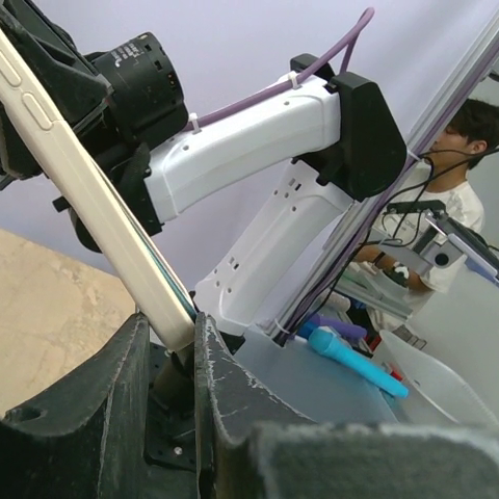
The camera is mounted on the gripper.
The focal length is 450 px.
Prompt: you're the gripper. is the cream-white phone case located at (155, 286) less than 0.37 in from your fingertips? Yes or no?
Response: no

